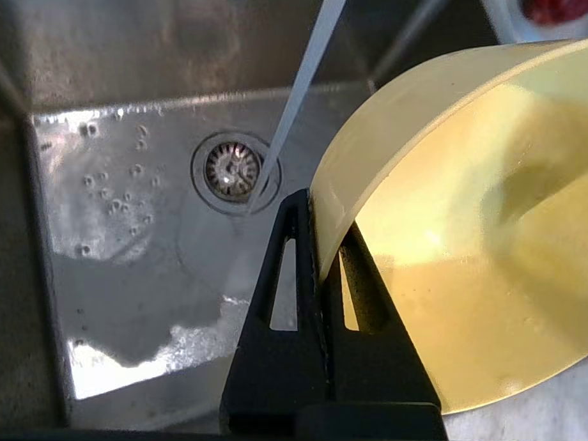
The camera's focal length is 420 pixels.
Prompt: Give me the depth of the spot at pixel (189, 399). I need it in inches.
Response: 16.8 inches

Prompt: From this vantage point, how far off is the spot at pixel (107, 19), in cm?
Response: 38.3 centimetres

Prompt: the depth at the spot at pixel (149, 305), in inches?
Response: 17.0 inches

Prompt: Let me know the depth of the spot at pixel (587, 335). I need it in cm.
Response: 15.9 centimetres

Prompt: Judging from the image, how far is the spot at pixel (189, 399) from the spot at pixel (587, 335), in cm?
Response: 37.3 centimetres

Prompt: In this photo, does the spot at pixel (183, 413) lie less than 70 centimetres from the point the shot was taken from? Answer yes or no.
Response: yes

